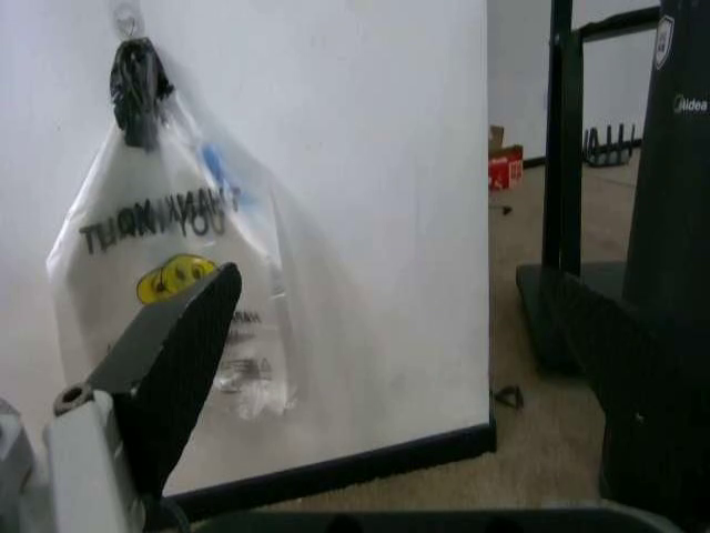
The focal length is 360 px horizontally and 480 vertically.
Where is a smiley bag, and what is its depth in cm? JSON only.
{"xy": [166, 210], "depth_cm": 52.9}
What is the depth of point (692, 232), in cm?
38.6
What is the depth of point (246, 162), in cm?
54.1
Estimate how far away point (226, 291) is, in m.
0.110
